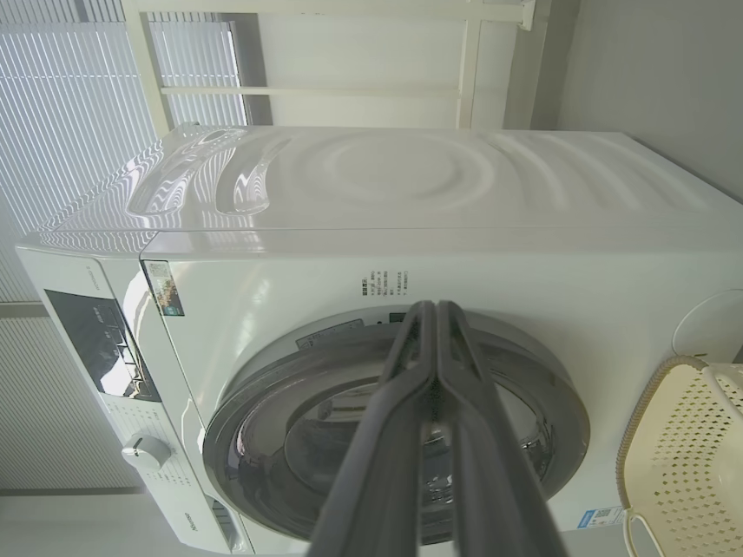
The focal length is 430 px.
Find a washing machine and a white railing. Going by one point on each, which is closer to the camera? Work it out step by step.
Washing machine: pixel (233, 271), depth ≈ 43.8 cm
White railing: pixel (472, 9), depth ≈ 123.7 cm
Comparison: 43.8 < 123.7
Closer: washing machine
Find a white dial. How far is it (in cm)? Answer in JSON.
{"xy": [144, 451], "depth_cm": 59.9}
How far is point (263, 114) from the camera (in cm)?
146.4
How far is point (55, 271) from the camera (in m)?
0.470
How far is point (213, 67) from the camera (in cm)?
137.6
